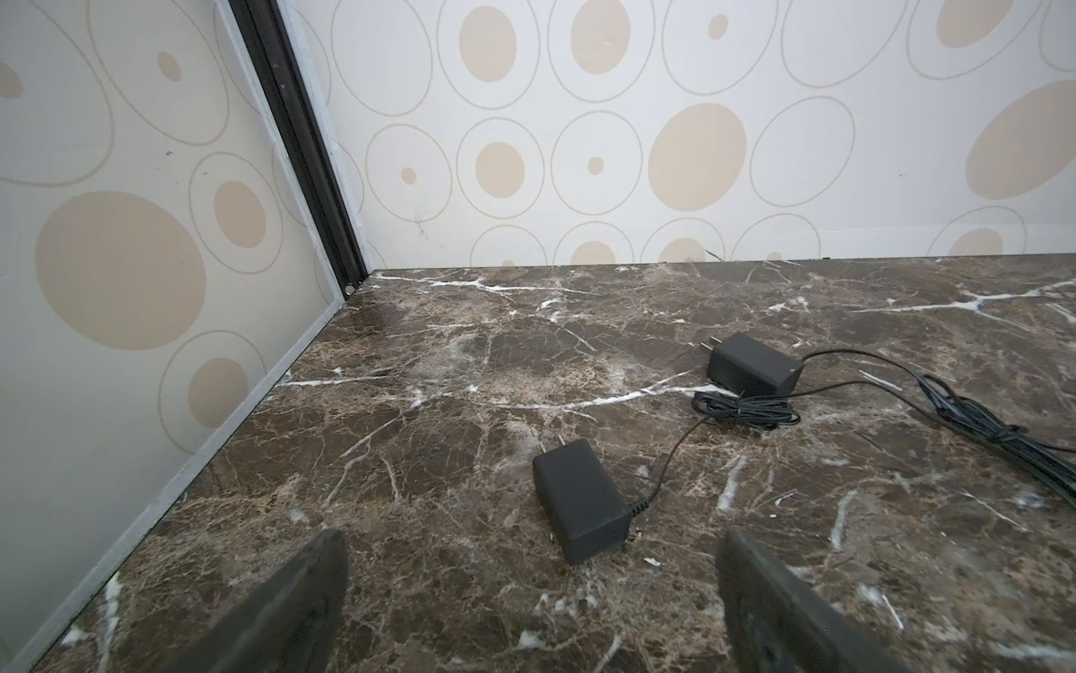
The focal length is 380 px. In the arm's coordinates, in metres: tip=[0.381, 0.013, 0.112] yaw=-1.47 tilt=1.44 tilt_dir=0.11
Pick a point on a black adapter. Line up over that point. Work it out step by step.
Black adapter: pixel (754, 363)
Spot straight below the gripper: below the image
Error right in the image ≈ 0.152 m
Error up in the image ≈ 0.155 m
Image right, in the arm's axes = (cos(yaw), sin(yaw)) = (cos(-1.47), sin(-1.47)) = (0.101, -0.995)
Image up, in the arm's axes = (-sin(yaw), cos(yaw)) = (0.995, 0.101)
Move = error right * image right + error up * image up = 0.152 * (0.101, -0.995) + 0.155 * (0.995, 0.101) = (0.170, -0.136) m
Goal = tip + move = (0.381, 0.013) + (0.170, -0.136) = (0.551, -0.123) m
Distance to move = sqrt(0.170^2 + (-0.136)^2) = 0.218 m
Lined up before moving (within 0.02 m)? 0.218 >= 0.02, so no
